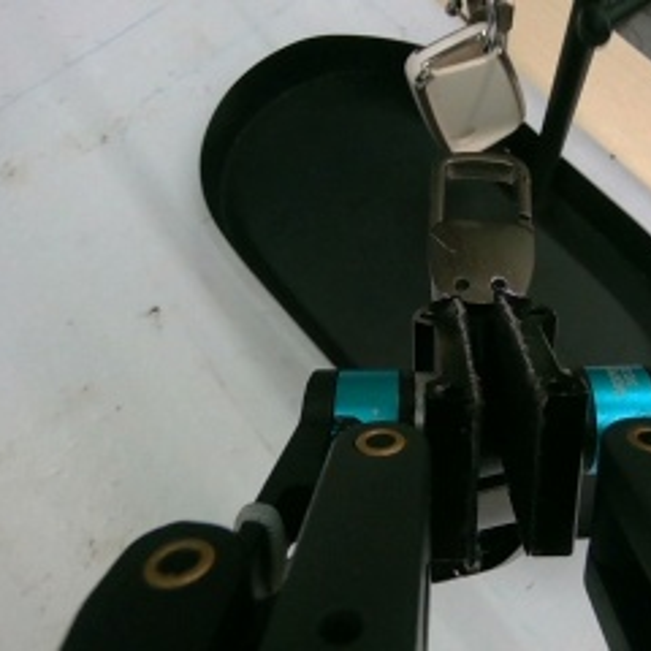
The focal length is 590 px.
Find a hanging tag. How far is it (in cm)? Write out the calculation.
Position in the image: (467, 88)
Endpoints: (425, 112), (514, 68)
Size in pixels = sqrt((514 - 425)**2 + (112 - 68)**2) = 99 px
Physical size ~ 3.9 cm
Distance = focal length * physical size / size in pixels = 590 * 3.9 / 99 = 23.2 cm
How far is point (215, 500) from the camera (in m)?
0.273
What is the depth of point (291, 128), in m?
0.336
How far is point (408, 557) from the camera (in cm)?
5.5
